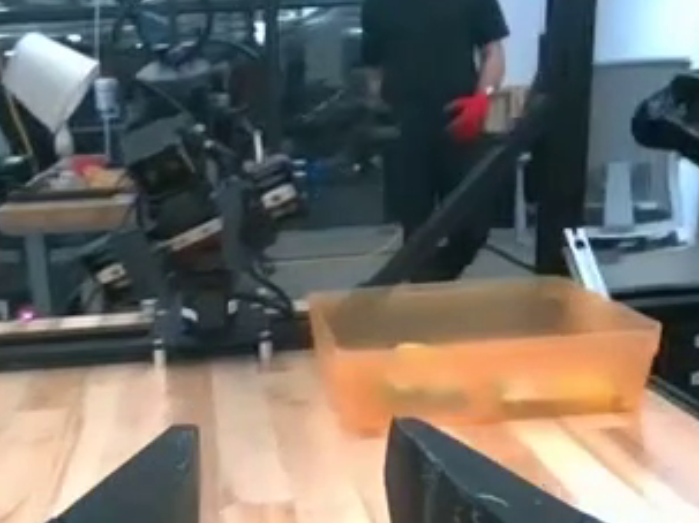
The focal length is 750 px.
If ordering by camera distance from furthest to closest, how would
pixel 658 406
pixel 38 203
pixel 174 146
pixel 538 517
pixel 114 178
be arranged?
pixel 114 178
pixel 38 203
pixel 658 406
pixel 174 146
pixel 538 517

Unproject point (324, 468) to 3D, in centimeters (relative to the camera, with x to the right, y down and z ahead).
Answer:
(-1.9, 14.8, 52.6)

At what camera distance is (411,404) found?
591mm

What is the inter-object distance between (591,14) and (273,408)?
0.474 m

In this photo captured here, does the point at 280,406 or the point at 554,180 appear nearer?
the point at 280,406

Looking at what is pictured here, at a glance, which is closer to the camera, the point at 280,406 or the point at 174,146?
the point at 174,146

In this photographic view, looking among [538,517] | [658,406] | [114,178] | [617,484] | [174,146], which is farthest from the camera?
[114,178]

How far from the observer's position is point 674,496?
495 mm

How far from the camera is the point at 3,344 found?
0.762m

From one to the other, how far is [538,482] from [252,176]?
0.978 feet

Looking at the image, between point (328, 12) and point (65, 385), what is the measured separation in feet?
13.409

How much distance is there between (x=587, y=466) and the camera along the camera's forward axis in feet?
1.749

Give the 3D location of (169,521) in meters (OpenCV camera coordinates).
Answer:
(-0.018, 0.026, 0.072)

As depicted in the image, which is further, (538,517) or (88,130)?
(88,130)

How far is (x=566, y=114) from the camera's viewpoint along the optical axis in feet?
2.536

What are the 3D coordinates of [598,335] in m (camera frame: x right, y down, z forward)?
(0.188, 0.058, 0.604)

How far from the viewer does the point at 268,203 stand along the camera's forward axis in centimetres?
58.7

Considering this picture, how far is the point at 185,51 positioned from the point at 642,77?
8.328 ft

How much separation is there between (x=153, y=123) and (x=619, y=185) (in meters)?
2.634

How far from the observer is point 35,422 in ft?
1.951

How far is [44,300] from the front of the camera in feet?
6.715

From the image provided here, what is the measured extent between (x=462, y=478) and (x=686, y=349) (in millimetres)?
832

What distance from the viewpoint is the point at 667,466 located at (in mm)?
535
